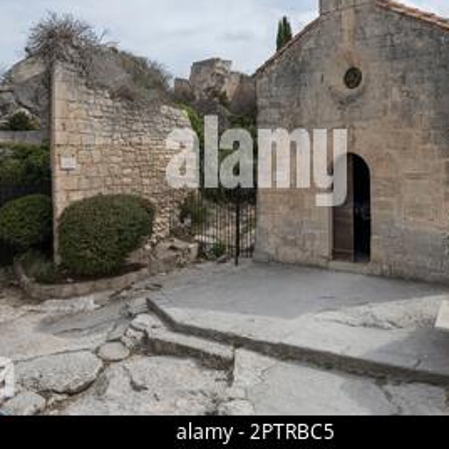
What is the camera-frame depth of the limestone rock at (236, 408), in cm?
422.7
